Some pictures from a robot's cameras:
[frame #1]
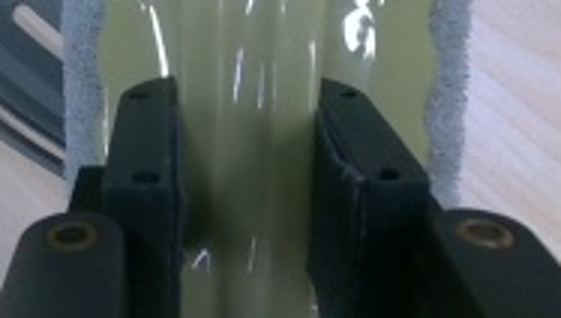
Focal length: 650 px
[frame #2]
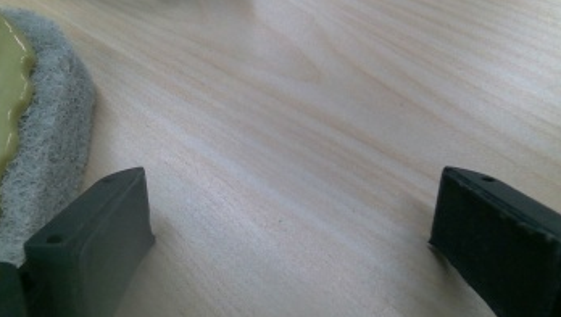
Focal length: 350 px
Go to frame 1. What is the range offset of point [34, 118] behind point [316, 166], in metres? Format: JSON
{"answer_m": 0.145}
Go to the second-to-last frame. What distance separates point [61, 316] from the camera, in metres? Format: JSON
{"answer_m": 0.059}
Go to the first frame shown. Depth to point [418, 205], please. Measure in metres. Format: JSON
{"answer_m": 0.082}
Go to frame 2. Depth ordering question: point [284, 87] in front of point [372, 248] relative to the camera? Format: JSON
{"answer": false}
